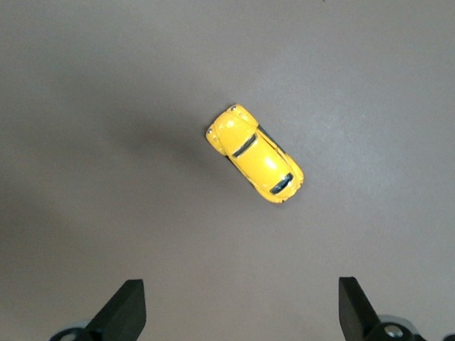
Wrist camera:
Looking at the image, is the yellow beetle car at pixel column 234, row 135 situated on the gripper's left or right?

left

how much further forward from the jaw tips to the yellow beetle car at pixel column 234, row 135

about 147 millimeters

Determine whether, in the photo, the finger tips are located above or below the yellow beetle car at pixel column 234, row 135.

below

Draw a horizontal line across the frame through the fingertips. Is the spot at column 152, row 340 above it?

no

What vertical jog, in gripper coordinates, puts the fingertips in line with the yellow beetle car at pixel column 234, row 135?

68 millimeters up

